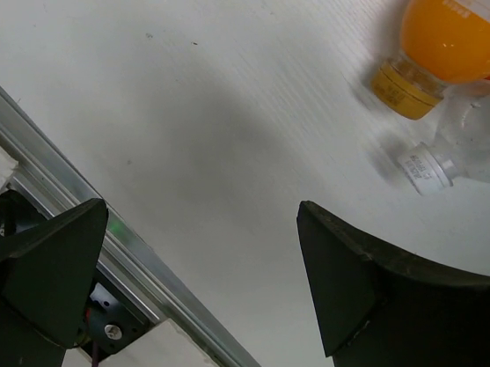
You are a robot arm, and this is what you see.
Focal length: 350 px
Input: Should you shift left or right to be lined up with the squat orange plastic bottle?
Output: Right
Input: what's the forward distance to the squat orange plastic bottle from the fingertips along the approach axis
Output: About 8 cm
